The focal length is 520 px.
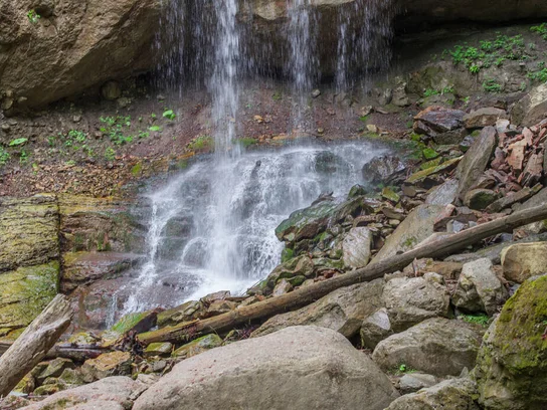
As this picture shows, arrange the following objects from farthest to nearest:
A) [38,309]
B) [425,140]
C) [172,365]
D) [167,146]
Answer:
[167,146]
[425,140]
[38,309]
[172,365]

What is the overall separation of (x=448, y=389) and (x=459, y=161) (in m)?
5.65

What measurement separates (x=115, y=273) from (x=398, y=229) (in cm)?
442

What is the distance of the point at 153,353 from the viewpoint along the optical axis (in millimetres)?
5558

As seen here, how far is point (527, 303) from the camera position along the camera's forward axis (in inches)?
93.6

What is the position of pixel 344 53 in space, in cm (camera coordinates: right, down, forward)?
(182, -388, 1325)

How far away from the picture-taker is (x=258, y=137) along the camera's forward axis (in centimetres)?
1210

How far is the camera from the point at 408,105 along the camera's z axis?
12353 millimetres

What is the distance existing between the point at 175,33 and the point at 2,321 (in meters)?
8.21

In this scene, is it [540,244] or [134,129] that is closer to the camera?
[540,244]

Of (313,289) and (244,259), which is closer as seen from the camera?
(313,289)

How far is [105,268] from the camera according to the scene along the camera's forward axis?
807cm

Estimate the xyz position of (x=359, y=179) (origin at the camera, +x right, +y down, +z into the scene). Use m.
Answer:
(1.61, -0.48, 9.69)

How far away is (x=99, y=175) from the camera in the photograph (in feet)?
34.9

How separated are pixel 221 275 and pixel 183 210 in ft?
6.37

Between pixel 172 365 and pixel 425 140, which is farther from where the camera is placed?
pixel 425 140

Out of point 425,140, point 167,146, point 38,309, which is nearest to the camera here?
point 38,309

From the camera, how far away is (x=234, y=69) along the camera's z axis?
13.6 metres

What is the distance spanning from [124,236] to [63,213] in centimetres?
105

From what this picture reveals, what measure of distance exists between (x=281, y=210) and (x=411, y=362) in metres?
5.83

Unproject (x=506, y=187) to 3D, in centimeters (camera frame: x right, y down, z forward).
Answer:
(278, -21, 615)

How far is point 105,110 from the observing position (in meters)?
12.5

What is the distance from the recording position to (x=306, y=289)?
540 cm
